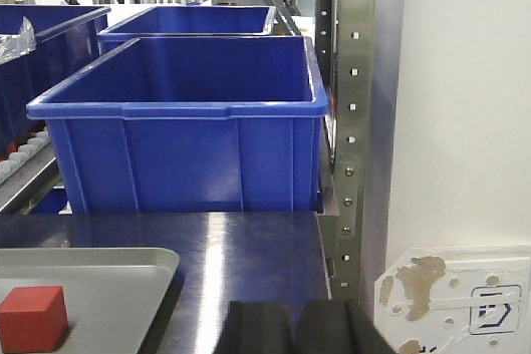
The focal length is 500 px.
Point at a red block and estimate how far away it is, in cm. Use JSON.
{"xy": [30, 317], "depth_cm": 34.7}
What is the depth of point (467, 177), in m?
0.826
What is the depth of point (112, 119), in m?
0.581
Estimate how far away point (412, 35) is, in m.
0.753
